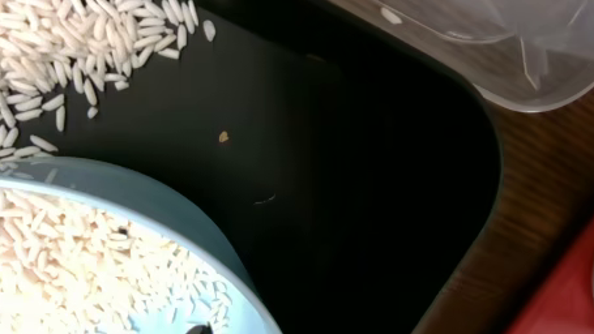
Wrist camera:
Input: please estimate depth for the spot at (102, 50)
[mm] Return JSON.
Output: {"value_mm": 105}
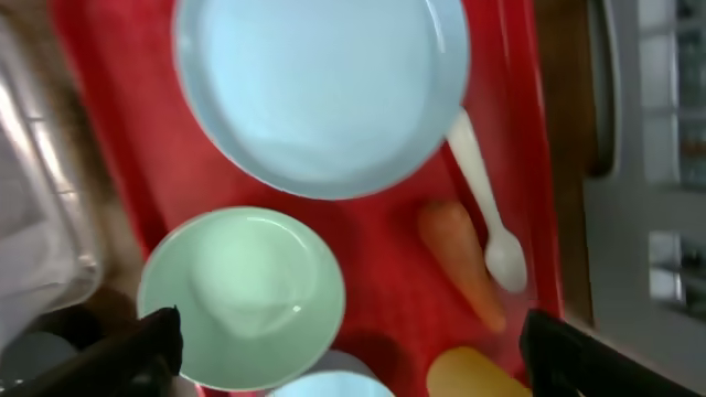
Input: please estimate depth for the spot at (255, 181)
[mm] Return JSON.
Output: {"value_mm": 249}
